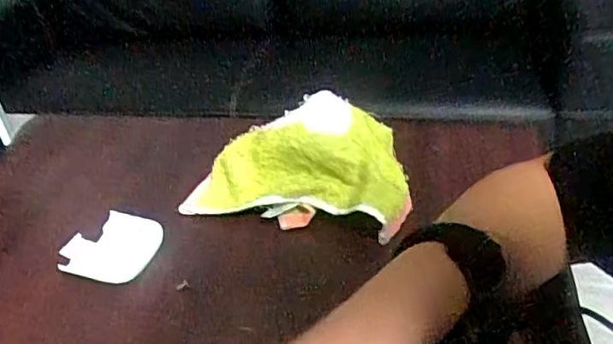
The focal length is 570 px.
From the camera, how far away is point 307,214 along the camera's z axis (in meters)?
0.517

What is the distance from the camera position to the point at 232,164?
57.0cm

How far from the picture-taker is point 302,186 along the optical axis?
52.2 cm

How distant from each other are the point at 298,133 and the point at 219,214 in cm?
10.6

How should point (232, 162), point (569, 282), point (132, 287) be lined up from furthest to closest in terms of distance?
point (232, 162)
point (132, 287)
point (569, 282)

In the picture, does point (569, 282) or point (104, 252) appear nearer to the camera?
point (569, 282)

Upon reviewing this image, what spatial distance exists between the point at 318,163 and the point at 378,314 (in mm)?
257

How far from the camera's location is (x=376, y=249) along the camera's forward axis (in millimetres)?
486

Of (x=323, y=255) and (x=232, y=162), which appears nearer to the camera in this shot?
(x=323, y=255)

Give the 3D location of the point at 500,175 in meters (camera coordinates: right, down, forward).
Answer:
(0.134, 0.003, 0.395)

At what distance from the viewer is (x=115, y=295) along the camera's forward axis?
17.99 inches

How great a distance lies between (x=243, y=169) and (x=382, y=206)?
0.152 m

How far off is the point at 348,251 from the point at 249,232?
0.313 feet

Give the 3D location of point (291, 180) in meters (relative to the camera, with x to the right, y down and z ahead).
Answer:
(-0.014, 0.008, 0.527)

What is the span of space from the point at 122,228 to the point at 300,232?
16.7cm

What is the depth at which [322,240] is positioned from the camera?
503 mm

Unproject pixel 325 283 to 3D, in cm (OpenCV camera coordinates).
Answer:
(1.7, 9.7, 49.8)

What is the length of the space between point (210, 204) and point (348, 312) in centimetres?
29.2

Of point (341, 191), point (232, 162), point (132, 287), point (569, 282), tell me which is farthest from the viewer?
point (232, 162)

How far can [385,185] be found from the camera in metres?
0.506

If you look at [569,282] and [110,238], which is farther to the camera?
[110,238]

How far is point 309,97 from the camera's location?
0.546 meters

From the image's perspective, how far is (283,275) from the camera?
513mm
